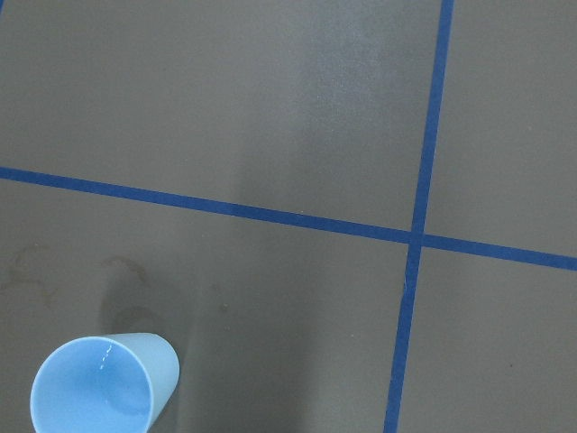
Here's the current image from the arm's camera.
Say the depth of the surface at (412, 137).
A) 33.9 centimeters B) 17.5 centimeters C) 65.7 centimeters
A
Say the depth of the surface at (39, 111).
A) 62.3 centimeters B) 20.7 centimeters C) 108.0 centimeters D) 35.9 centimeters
D
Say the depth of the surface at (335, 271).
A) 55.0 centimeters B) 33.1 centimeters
B
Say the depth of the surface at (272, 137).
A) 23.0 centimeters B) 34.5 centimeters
B
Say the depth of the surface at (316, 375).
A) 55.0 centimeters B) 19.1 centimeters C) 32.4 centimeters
C
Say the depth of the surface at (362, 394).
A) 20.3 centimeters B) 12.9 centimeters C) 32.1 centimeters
C
